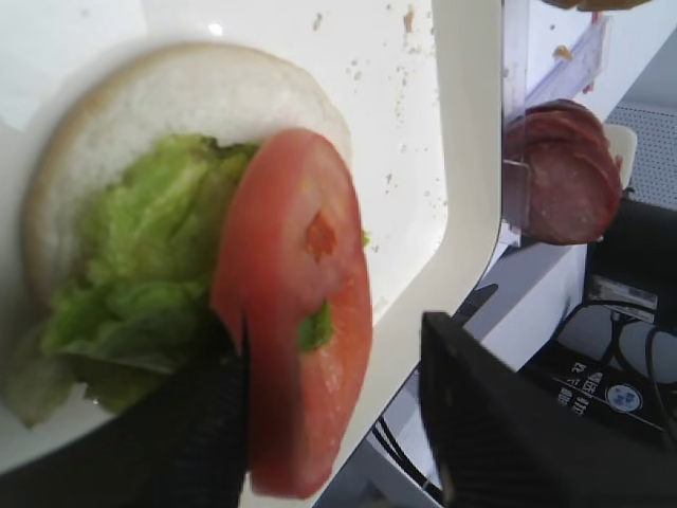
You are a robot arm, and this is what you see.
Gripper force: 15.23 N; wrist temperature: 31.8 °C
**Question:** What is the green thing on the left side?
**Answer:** It is a piece of lettuce.

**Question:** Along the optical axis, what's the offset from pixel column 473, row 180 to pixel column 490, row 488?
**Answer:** -6.6 in.

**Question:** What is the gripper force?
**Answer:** 15.23 N

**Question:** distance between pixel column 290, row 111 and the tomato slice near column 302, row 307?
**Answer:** 2.2 in.

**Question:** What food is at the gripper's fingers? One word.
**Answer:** Tomato

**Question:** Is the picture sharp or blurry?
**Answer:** Somewhat blurry

